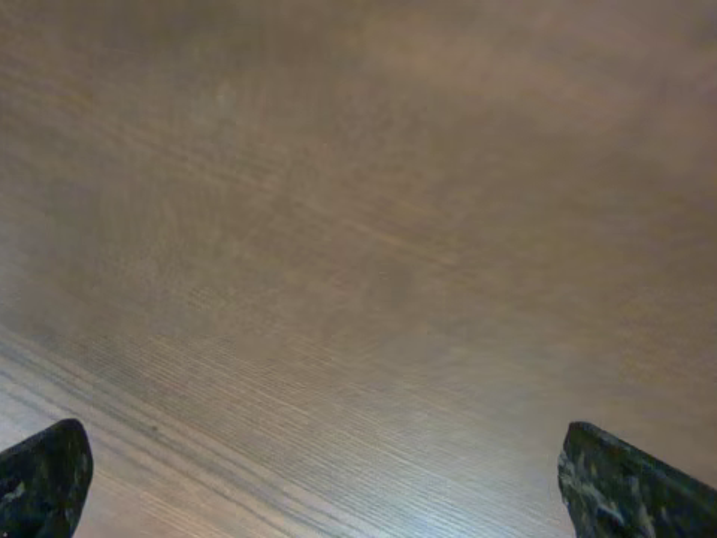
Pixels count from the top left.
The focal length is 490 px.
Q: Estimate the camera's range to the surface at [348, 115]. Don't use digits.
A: Two hundred eighty-two millimetres.
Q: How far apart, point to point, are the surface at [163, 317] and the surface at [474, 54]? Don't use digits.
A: Two hundred thirty-seven millimetres.
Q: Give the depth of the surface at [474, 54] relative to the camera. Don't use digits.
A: Two hundred eighty millimetres.
